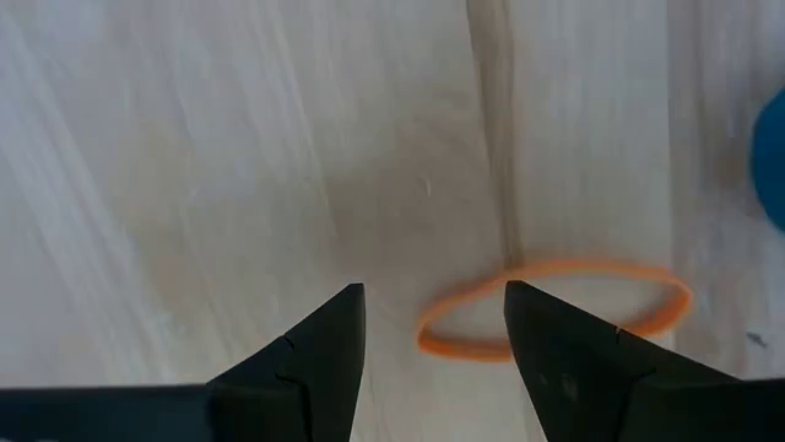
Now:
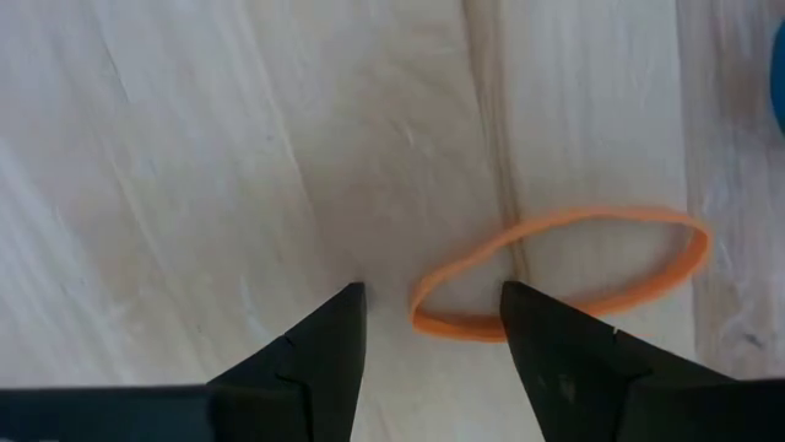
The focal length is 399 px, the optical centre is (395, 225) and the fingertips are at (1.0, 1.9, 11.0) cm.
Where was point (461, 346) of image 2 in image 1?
[461, 367]
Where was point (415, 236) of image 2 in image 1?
[426, 270]
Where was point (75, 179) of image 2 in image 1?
[141, 201]
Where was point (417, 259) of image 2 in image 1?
[427, 289]
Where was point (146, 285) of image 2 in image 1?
[191, 297]
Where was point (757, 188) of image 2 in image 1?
[735, 252]
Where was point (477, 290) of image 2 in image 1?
[479, 320]
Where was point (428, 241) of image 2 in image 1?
[438, 275]
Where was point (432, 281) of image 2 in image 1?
[439, 308]
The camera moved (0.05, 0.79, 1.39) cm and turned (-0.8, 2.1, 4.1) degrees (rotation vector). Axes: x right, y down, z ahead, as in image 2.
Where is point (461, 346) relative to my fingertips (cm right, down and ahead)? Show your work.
Same point in image 1: (461, 367)
Lens distortion: small
With the camera's turn undone = (461, 367) rotated by (0.8, -2.1, -4.1) degrees = (455, 355)
Shift in y = 355 - 346 = 9 px, too small to triangulate
Estimated depth: about 10.9 cm
Right of the camera = (x - centre x) * depth / focal length = (461 - 395) * 10.9 / 399 = 1.8 cm
Down from the camera = (y - centre y) * depth / focal length = (346 - 225) * 10.9 / 399 = 3.3 cm
From the fingertips = (right, down, depth) - fingertips = (1.8, 3.3, 10.9) - (1.0, 1.9, 11.0) = (0.8, 1.4, -0.1) cm
Between the fingers? maybe
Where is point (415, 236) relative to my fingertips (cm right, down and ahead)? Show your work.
Same point in image 1: (426, 270)
Lens distortion: small
With the camera's turn undone = (426, 270) rotated by (0.8, -2.1, -4.1) degrees = (414, 262)
Shift in y = 262 - 236 = 26 px
Pixels from centre = 262 - 225 = 37 px
Depth = (focal length * move down - pixels from centre * move ahead) / shift = (399 * 0.79 - 37 * 1.39) / 26 = (315.21 - 51.43) / 26 = 263.78 / 26 = 10.1 cm
Right of the camera = (x - centre x) * depth / focal length = (415 - 395) * 10.1 / 399 = 0.5 cm
Down from the camera = (y - centre y) * depth / focal length = (236 - 225) * 10.1 / 399 = 0.3 cm
From the fingertips = (right, down, depth) - fingertips = (0.5, 0.3, 10.1) - (1.0, 1.9, 11.0) = (-0.5, -1.6, -0.9) cm
Between the fingers? maybe
